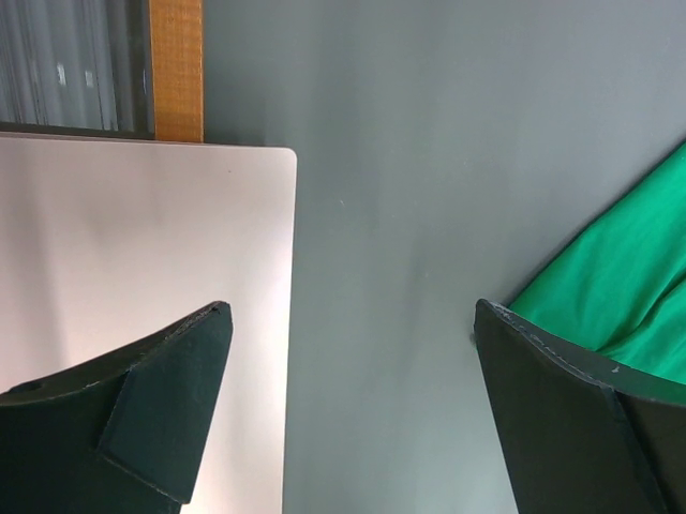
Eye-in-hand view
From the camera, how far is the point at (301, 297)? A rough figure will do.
I'd say 24 centimetres.
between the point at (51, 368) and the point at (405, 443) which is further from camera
Probably the point at (405, 443).
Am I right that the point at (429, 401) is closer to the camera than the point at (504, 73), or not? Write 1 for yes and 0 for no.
0
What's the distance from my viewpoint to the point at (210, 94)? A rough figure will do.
Depth: 20 centimetres.
